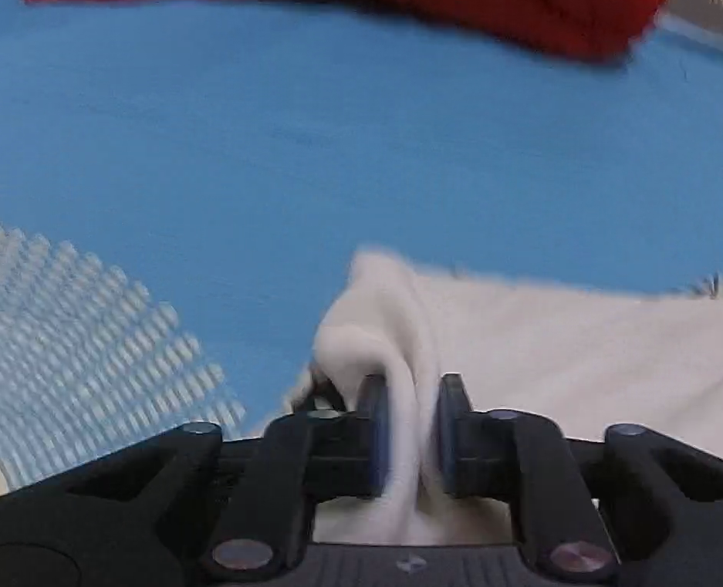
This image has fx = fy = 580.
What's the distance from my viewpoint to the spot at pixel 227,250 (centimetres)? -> around 26.6cm
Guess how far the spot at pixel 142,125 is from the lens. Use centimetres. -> around 30.5cm
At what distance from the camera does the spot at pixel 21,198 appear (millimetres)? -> around 257mm
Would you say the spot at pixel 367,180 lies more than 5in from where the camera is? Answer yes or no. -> yes
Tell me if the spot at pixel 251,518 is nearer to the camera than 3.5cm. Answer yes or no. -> no
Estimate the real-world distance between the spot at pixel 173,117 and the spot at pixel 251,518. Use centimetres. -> around 29.3cm
